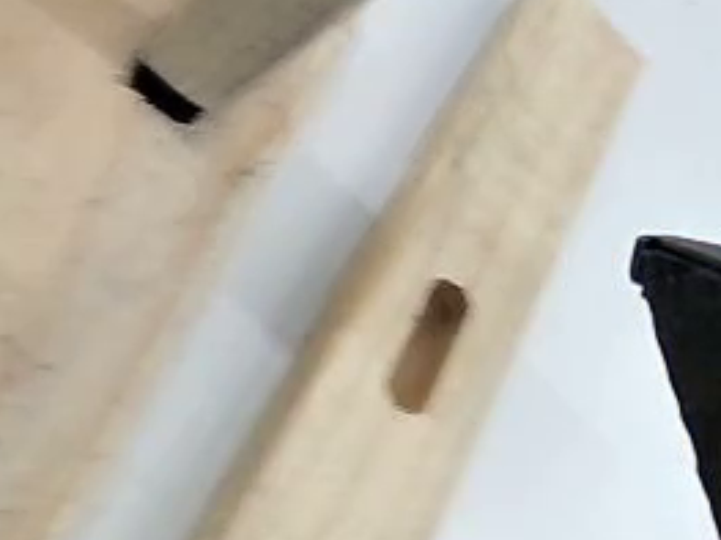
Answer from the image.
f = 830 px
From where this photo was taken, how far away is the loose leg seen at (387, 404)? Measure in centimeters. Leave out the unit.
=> 15.9
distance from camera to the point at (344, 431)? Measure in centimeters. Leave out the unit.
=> 15.4
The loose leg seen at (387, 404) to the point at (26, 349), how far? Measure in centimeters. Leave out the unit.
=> 6.6
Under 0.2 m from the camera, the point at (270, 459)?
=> Yep.
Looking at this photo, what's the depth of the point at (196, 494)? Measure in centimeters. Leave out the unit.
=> 16.3
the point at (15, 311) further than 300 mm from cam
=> Nope.
